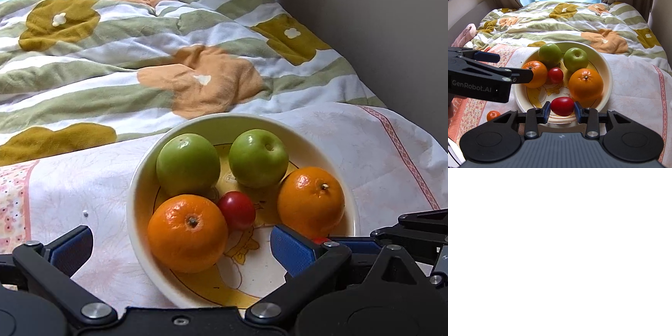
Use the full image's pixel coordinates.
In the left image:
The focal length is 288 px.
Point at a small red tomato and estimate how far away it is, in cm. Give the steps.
Pixel: (237, 210)
Edges: (228, 191), (247, 228)
Span in the image = sqrt((247 - 228)^2 + (228 - 191)^2) = 42 px
Real span ≈ 3.4 cm
Depth = focal length * real span / span in the image = 288 * 3.4 / 42 = 23.3 cm
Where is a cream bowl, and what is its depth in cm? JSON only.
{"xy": [143, 162], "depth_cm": 23.8}
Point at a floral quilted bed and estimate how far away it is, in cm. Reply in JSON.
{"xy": [109, 58], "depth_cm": 66.5}
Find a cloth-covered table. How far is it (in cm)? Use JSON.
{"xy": [378, 158], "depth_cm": 30.6}
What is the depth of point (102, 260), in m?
0.223
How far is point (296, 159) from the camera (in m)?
0.277
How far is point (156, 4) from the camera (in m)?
0.863
